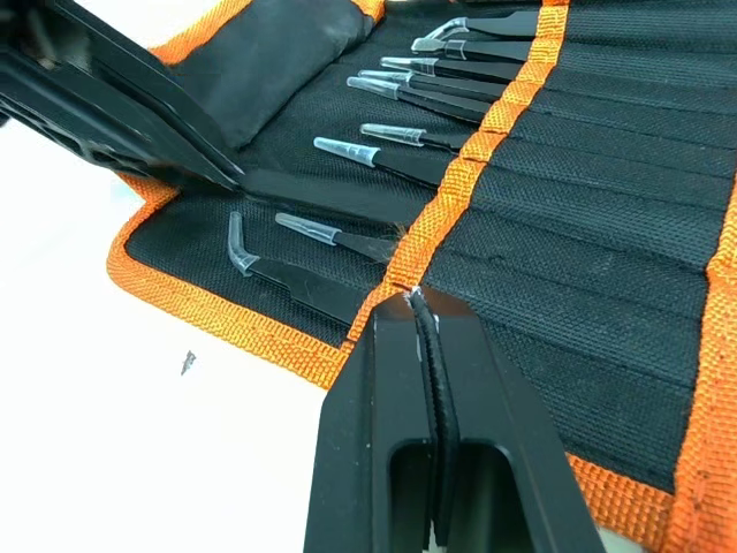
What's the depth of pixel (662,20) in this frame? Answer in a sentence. Pixel (662,20) has a depth from the camera of 5.5 inches.
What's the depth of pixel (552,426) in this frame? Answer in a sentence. Pixel (552,426) has a depth from the camera of 2.4 inches.
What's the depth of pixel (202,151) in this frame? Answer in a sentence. Pixel (202,151) has a depth from the camera of 5.4 inches.
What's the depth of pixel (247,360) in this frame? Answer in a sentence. Pixel (247,360) has a depth from the camera of 4.3 inches.
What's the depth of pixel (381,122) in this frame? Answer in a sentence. Pixel (381,122) has a depth from the camera of 6.1 inches.
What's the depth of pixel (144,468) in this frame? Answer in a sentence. Pixel (144,468) has a depth from the camera of 4.3 inches.
